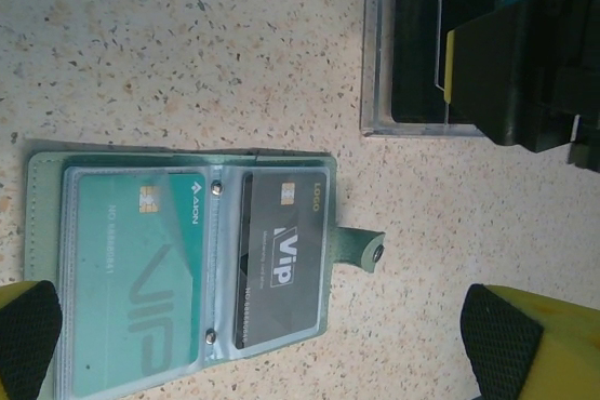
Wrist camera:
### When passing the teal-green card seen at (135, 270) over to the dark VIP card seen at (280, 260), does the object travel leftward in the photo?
no

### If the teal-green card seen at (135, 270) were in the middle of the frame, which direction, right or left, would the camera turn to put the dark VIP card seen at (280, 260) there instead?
right

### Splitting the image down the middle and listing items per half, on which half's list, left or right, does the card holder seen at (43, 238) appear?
left

